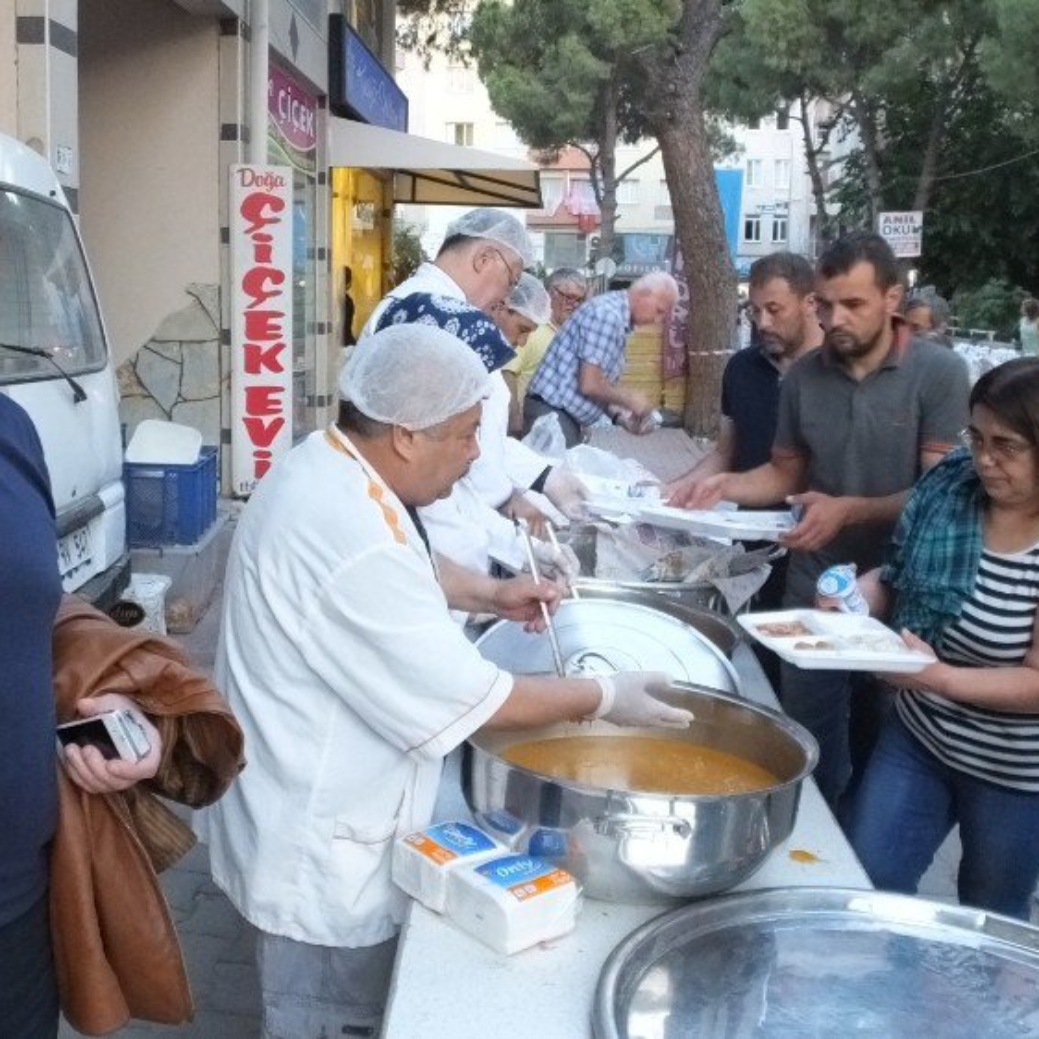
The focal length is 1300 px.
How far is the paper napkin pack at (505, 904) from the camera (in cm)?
184.0
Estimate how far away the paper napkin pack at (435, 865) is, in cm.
198.2
